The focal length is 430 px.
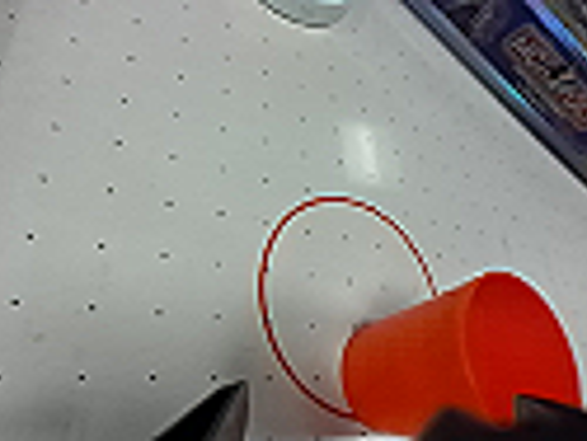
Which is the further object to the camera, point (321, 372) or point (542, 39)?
point (542, 39)

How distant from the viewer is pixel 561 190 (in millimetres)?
415

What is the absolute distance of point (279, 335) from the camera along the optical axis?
0.677ft

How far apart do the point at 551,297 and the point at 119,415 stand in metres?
0.323

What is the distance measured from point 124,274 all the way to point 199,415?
95mm

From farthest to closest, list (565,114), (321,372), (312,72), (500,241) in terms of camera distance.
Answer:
1. (565,114)
2. (500,241)
3. (312,72)
4. (321,372)

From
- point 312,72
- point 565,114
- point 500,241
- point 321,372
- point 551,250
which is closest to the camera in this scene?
point 321,372

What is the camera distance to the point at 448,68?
390mm

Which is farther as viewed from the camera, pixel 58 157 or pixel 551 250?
pixel 551 250

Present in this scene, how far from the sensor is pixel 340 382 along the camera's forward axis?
0.699ft

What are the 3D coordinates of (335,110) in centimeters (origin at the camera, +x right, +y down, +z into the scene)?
(2.9, -7.5, 28.8)

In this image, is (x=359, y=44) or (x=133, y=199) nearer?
(x=133, y=199)

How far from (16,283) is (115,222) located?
0.140ft

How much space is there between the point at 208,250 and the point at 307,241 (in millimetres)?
57

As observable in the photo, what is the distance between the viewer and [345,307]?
0.232m

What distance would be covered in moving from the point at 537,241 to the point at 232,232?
0.279 m

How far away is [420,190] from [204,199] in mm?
161

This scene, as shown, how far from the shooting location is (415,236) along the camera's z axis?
28.1 cm

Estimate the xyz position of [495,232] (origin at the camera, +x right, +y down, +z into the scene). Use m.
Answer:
(0.159, 0.009, 0.330)

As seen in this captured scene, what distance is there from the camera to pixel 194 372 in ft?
0.596

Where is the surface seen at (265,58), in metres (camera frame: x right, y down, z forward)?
(-0.018, -0.103, 0.273)

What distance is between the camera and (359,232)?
257 millimetres

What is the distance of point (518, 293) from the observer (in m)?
0.183
